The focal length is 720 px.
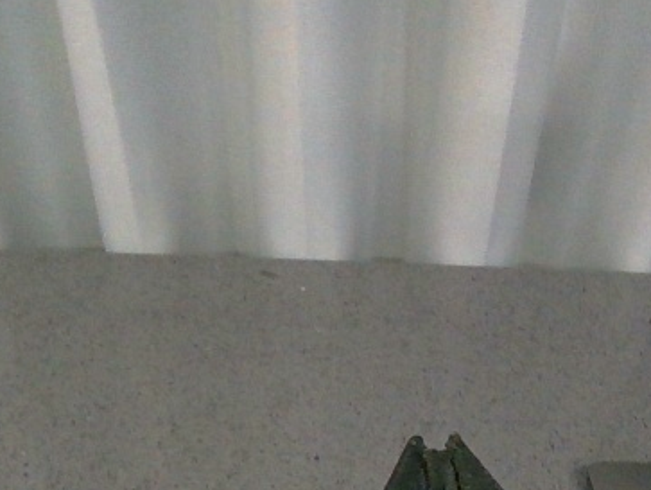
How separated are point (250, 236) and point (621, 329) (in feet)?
1.044

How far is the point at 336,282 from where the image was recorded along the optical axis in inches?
23.50

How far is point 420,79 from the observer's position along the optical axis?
56.2cm

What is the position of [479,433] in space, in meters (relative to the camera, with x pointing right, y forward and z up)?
(0.098, 0.440, -0.119)

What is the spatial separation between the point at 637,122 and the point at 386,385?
299 millimetres

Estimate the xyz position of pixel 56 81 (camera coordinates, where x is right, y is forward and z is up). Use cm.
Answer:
(-21.2, 59.0, 12.8)

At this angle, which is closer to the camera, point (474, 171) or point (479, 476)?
point (479, 476)

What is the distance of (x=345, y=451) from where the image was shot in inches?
16.72

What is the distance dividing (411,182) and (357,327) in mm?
139

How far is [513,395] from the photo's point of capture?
47.5 centimetres

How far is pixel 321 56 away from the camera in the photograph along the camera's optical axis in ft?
1.772

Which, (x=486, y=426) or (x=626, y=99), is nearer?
(x=486, y=426)

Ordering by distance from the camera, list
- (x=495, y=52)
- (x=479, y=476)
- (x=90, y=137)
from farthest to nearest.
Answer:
(x=90, y=137)
(x=495, y=52)
(x=479, y=476)

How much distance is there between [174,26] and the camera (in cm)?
55.7

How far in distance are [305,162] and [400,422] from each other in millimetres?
226

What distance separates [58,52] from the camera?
0.577 metres

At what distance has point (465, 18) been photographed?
0.525 metres

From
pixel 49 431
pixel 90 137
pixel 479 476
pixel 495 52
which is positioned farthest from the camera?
pixel 90 137

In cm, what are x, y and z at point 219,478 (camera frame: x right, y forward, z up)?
(-6.1, 40.4, -13.4)

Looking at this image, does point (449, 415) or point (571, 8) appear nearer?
point (449, 415)

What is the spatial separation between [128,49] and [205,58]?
0.187 ft

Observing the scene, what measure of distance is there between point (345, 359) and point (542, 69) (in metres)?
0.260

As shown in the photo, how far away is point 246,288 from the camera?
0.587 metres
